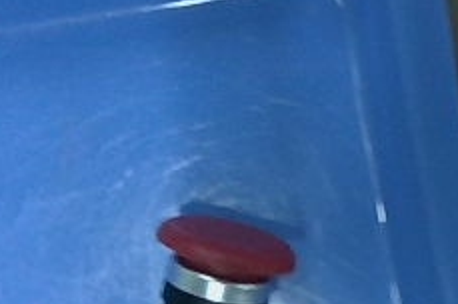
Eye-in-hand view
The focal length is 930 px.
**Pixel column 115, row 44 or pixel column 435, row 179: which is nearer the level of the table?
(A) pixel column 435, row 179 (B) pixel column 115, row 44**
(B) pixel column 115, row 44

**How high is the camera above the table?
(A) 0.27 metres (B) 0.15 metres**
(A) 0.27 metres

